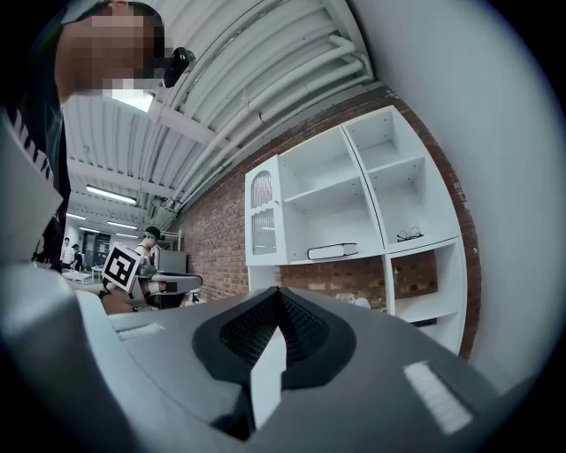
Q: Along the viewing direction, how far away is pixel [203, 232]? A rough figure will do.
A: about 195 cm
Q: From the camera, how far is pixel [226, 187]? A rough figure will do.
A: about 173 cm
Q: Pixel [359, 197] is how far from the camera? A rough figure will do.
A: about 68 cm
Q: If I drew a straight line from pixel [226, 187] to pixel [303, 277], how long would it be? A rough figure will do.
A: about 153 cm
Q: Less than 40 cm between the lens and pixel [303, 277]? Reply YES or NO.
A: NO
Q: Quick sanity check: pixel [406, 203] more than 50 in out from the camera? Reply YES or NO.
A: NO
